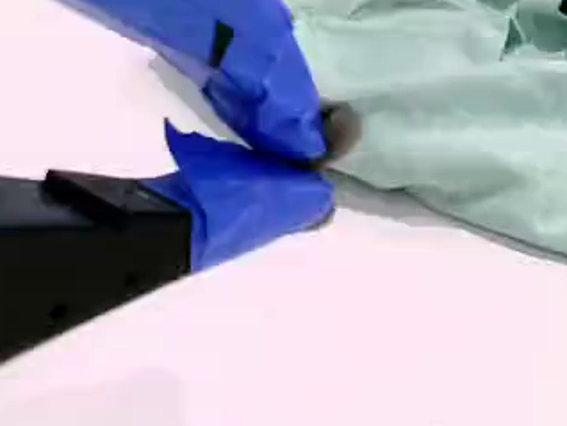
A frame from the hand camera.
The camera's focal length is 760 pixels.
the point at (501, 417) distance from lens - 145 millimeters
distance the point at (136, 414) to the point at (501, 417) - 74 millimeters
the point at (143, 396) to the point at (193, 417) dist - 14 millimeters
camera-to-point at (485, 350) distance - 160 millimeters
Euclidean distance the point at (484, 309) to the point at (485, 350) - 14 millimeters
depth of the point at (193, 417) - 162 millimeters
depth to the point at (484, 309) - 172 millimeters
